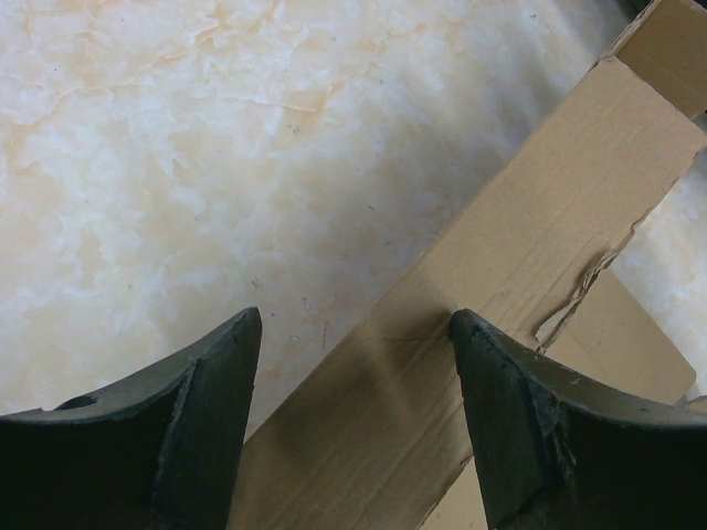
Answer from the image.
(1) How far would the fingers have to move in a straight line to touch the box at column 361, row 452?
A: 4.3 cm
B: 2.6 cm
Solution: A: 4.3 cm
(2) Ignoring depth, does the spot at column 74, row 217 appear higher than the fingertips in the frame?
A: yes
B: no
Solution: A: yes
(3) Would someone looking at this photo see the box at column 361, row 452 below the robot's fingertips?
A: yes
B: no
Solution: A: yes
